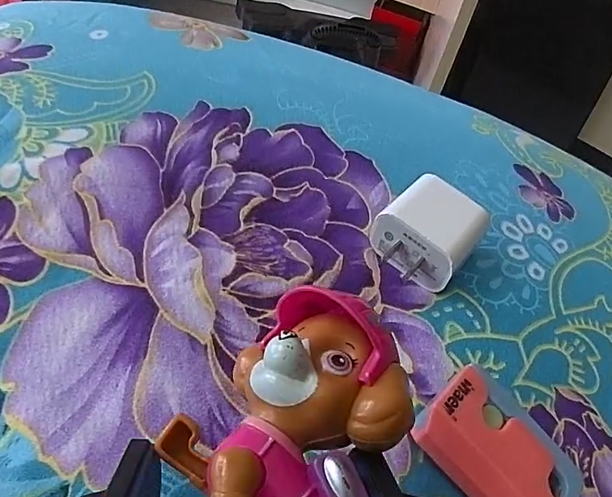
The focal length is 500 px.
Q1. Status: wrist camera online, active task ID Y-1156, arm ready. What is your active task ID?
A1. My active task ID is Y-1156.

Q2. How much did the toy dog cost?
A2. Can't tell from the photo

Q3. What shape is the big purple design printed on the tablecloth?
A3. A flower

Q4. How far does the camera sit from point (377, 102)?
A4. 31.5 centimeters

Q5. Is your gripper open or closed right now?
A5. Open, it appears

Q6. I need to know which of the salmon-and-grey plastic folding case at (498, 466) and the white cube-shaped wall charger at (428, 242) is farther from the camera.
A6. The white cube-shaped wall charger

